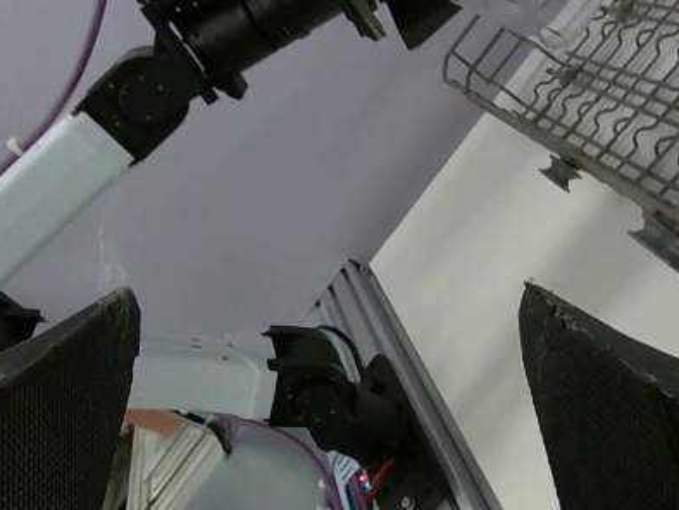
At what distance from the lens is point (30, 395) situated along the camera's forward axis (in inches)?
3.79

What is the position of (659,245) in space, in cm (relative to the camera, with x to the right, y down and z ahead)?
(19.0, -0.6, 39.9)

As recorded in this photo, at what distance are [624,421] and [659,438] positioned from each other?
1.0 centimetres

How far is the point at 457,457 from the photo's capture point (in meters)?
0.569

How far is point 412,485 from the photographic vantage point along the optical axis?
0.580 m

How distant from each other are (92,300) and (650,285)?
2.181ft

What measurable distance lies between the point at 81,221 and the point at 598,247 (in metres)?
0.593

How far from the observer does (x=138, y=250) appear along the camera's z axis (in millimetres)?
852

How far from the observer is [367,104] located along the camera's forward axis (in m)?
0.826

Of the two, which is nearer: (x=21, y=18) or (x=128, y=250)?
(x=21, y=18)

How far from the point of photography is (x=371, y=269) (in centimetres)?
84.7

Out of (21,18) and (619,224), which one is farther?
(21,18)

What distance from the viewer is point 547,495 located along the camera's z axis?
0.477 meters

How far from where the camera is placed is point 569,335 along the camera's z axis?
119 millimetres

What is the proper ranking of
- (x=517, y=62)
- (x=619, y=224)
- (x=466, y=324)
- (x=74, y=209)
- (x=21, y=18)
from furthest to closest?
1. (x=517, y=62)
2. (x=21, y=18)
3. (x=466, y=324)
4. (x=619, y=224)
5. (x=74, y=209)

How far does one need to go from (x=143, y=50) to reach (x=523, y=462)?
40.1 cm

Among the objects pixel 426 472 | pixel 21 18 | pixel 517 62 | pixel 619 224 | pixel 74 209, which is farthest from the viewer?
pixel 517 62

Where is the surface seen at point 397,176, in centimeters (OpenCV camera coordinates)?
(7.5, -10.3, 87.7)

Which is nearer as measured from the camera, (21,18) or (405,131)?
(21,18)

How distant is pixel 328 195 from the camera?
34.25 inches

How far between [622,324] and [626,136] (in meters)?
0.177

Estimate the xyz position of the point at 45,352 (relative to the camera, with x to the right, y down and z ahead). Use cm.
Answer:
(-4.6, 1.5, 10.6)

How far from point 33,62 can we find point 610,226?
621mm
